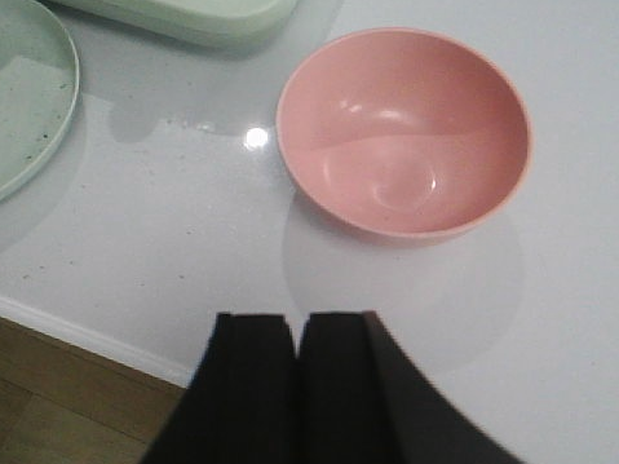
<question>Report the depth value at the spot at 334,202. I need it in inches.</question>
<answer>14.3 in</answer>
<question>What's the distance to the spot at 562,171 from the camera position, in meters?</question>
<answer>0.394 m</answer>
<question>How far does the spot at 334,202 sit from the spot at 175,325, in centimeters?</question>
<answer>11.1 cm</answer>
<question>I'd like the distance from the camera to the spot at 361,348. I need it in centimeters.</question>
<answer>10.3 cm</answer>
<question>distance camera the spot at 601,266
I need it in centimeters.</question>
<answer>36.7 cm</answer>
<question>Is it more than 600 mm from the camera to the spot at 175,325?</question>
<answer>No</answer>
